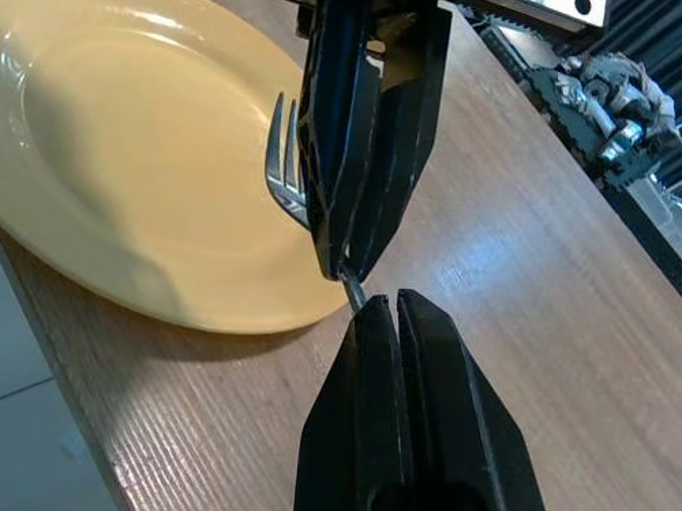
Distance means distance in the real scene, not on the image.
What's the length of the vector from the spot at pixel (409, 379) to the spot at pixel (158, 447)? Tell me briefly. Estimated: 126 mm.
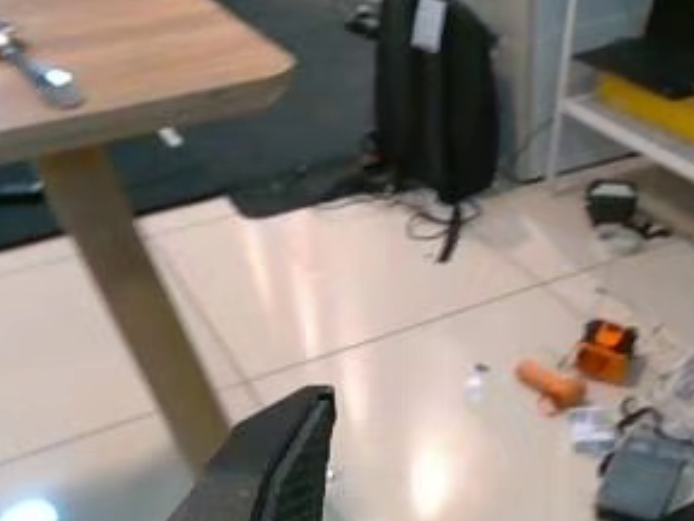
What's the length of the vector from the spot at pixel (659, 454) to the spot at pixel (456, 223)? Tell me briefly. Estimated: 713 mm.
